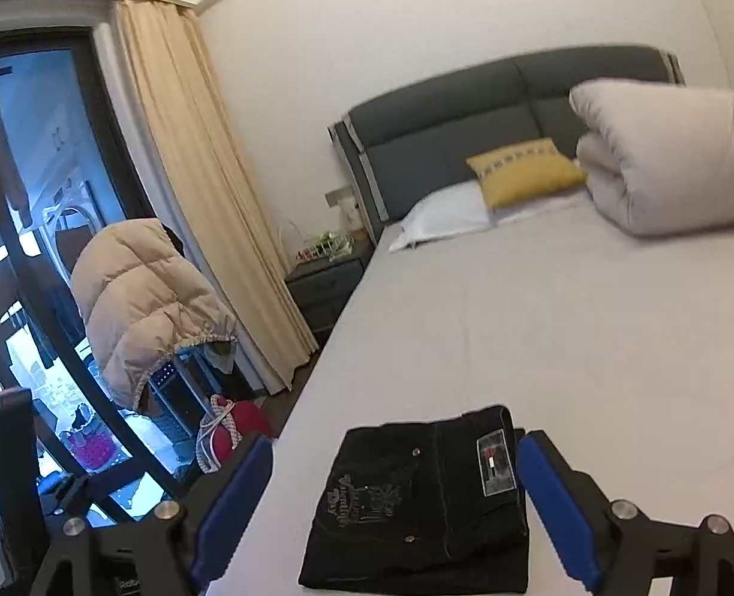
Question: Which one's further back, the surface at column 146, row 92 or the surface at column 463, row 379?
(A) the surface at column 463, row 379
(B) the surface at column 146, row 92
Answer: B

Question: What is the depth value of the surface at column 155, row 67?
(A) 131.0 cm
(B) 581.5 cm
(C) 276.0 cm
Answer: A

Question: What is the distance between the surface at column 155, row 67 and the surface at column 209, row 319, measured point to point?
(A) 223.3 cm
(B) 129.9 cm
Answer: B

